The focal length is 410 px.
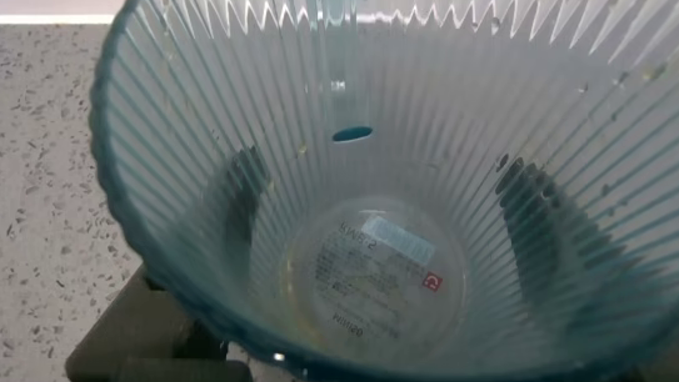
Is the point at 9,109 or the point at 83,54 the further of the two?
the point at 83,54

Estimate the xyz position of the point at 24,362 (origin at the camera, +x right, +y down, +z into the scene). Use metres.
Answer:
(-0.109, 0.059, 0.141)

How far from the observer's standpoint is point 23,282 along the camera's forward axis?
0.155 meters

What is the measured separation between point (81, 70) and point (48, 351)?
143 mm

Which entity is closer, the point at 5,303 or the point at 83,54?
the point at 5,303

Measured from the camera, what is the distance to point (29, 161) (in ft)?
0.599

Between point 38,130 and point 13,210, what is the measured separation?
43 mm

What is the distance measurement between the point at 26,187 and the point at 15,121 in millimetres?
41

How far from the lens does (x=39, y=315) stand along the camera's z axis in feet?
0.489

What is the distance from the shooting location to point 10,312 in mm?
149

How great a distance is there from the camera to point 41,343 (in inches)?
5.67

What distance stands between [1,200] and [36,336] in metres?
0.065

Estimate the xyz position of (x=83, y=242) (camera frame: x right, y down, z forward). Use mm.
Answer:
(-104, 21, 164)

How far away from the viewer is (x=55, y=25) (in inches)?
9.05

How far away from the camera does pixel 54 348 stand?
0.143 meters

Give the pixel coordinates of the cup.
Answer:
(399, 146)

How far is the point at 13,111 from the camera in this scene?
197 mm
